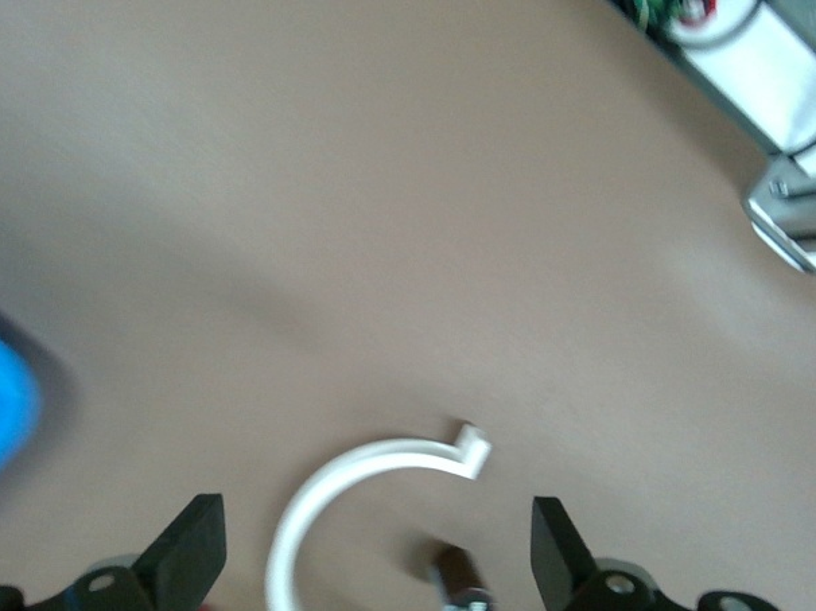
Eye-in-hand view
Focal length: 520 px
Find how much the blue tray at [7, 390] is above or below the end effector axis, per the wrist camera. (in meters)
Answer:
0.021 m up.
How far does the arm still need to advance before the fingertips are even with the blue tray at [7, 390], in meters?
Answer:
It's 0.103 m.
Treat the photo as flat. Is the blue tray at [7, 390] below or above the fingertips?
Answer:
In the photo, the blue tray at [7, 390] is above the fingertips.
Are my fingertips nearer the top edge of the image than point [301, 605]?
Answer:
Yes.
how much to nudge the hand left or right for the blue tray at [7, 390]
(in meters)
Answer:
Approximately 0.197 m left.
